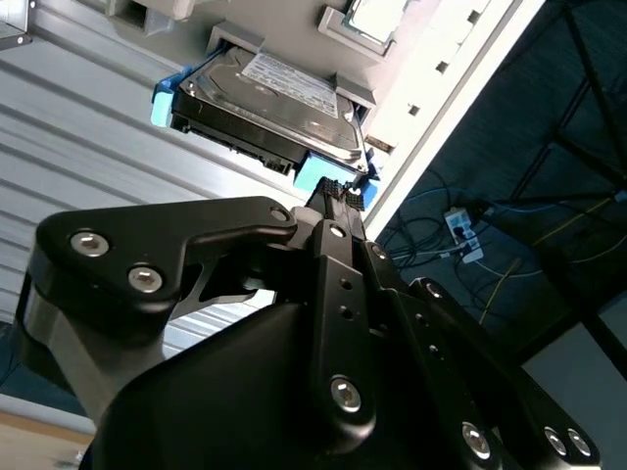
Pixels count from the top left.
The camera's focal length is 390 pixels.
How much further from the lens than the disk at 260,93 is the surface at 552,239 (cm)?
115 centimeters.
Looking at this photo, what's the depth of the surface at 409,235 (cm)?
137 centimeters.
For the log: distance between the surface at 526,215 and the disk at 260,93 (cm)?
133 centimeters.
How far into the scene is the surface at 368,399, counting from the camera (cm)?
7 centimeters.
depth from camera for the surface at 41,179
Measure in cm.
37 centimeters.
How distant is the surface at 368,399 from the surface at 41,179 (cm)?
42 centimeters.
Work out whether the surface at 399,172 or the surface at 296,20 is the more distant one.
The surface at 399,172.
